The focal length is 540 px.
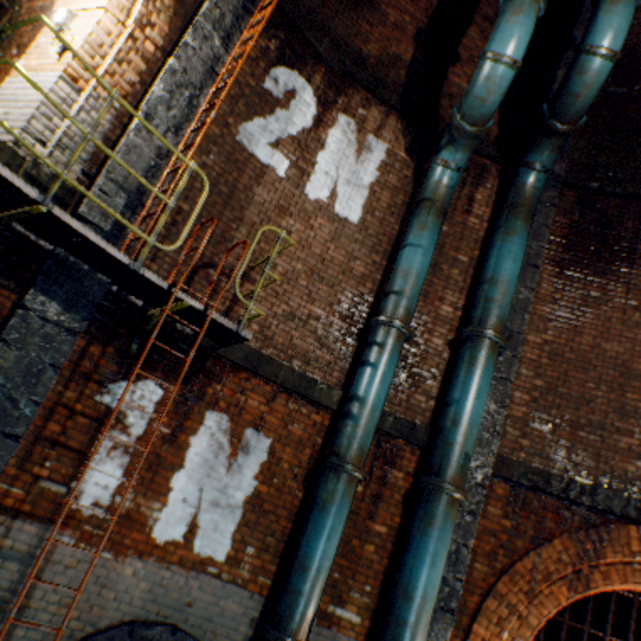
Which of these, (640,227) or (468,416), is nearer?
(468,416)

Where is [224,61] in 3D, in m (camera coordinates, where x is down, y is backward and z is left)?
(-3.39, -7.10, 1.27)

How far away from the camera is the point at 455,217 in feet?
28.6

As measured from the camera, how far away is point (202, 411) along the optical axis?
6581mm

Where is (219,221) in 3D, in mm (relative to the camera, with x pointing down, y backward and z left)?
(-1300, -7075, 1337)

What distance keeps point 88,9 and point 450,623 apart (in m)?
8.40

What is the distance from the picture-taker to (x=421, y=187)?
8753 millimetres

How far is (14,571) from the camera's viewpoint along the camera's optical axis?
5.25 meters

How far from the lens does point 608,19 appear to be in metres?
6.92

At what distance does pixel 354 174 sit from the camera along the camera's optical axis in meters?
8.35

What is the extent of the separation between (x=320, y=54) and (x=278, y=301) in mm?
4048

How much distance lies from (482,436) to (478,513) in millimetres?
1004

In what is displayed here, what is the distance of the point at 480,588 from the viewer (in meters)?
6.77

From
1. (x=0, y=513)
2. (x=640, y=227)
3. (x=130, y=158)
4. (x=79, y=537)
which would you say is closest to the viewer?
(x=0, y=513)

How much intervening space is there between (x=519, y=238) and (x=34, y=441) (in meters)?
6.87

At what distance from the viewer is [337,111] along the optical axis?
27.7 feet

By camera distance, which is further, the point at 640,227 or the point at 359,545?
the point at 640,227

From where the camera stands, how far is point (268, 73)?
25.6 feet

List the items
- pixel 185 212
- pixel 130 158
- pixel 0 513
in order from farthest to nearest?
pixel 185 212 > pixel 130 158 > pixel 0 513

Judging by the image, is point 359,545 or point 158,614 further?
point 359,545

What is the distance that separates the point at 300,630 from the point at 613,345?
5.78 m

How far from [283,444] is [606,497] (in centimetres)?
419

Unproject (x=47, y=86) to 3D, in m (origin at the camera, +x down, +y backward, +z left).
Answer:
(-2.49, -5.71, 2.92)
